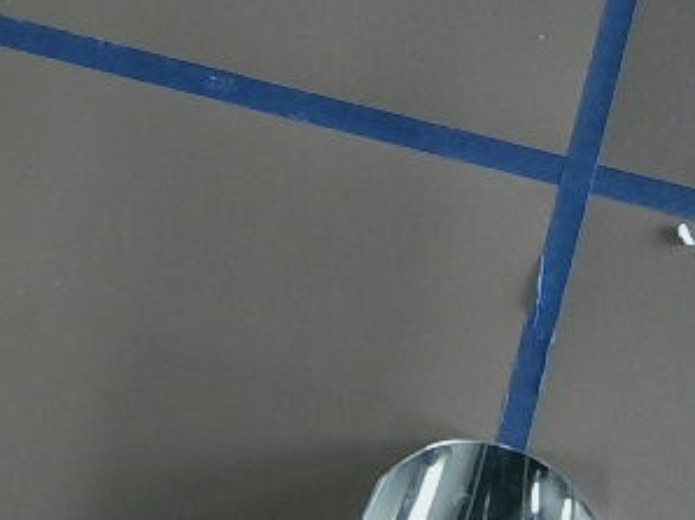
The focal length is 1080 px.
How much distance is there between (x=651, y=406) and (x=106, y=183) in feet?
0.618

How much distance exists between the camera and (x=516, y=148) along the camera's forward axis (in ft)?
1.128

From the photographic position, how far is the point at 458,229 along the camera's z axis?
34.6 centimetres

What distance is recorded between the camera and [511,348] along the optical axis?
1.128 ft

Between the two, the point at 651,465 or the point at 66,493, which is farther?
the point at 66,493

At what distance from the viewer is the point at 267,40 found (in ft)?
1.160

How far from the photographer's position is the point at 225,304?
35.5cm

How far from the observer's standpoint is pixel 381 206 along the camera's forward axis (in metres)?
0.349

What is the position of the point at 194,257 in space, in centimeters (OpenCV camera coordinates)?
(-4.8, -0.1, 35.6)

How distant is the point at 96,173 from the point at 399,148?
97 mm

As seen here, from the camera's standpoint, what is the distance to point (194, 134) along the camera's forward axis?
356 mm

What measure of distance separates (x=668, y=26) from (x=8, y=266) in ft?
0.740

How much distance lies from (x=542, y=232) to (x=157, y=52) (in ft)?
0.452

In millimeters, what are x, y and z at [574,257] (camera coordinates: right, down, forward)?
(73, 0, 342)

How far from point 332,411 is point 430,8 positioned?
0.437 ft

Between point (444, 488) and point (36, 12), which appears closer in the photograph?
point (444, 488)

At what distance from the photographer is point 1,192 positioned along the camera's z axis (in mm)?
364

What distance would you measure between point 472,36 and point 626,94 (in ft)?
0.177

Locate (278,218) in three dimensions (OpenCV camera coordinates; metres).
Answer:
(-0.022, -0.014, 0.353)

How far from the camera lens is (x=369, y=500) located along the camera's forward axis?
0.349 metres

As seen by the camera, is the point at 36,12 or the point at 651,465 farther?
the point at 36,12
